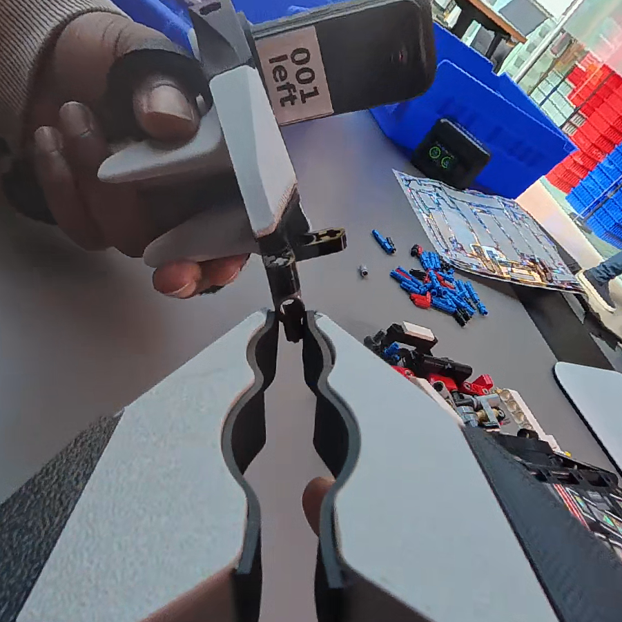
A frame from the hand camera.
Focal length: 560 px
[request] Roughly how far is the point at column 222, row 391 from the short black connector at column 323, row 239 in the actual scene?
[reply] 68mm
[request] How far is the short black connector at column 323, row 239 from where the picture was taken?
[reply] 156mm
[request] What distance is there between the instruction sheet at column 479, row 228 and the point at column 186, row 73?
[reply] 457mm
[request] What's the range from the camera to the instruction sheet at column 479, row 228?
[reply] 601mm
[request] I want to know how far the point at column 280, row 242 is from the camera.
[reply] 147mm
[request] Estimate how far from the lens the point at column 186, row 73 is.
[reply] 199mm
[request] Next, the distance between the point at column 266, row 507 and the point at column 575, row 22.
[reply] 6021mm
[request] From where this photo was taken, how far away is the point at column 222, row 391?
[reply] 101mm
